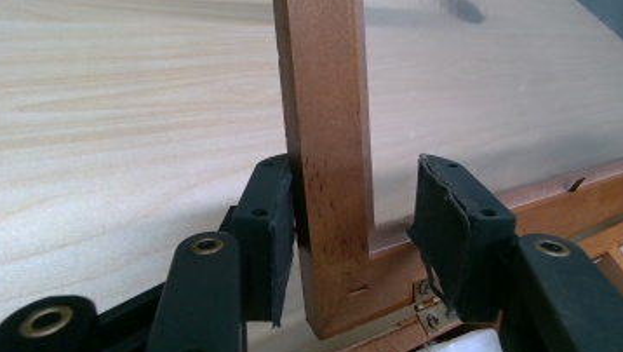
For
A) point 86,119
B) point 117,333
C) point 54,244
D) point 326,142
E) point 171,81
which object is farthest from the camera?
point 171,81

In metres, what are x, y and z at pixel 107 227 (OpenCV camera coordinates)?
(-0.078, 0.020, 0.146)

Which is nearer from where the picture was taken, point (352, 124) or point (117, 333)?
point (117, 333)

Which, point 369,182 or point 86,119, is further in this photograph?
point 86,119

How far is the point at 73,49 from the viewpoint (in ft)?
0.62

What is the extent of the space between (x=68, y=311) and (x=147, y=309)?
0.01m

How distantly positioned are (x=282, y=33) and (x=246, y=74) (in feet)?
0.46

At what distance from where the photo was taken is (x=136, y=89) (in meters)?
0.19

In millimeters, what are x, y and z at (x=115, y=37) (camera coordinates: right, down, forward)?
(-105, -74, 202)

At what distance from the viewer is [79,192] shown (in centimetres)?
15.1

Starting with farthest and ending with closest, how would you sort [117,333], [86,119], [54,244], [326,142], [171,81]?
[171,81], [86,119], [54,244], [326,142], [117,333]

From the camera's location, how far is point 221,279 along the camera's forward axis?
6.1 cm

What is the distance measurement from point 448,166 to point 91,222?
13.1 centimetres

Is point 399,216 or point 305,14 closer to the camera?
point 305,14

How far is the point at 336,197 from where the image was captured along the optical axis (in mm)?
89

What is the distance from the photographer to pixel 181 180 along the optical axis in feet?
0.55

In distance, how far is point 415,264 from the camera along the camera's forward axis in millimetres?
101

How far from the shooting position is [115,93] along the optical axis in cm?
18.2

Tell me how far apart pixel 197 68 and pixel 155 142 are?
5.5 centimetres

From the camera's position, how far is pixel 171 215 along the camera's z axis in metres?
0.16

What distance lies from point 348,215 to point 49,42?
184 mm

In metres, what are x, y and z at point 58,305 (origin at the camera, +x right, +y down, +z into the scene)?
(-0.039, 0.020, 0.060)

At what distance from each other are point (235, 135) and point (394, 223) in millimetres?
112
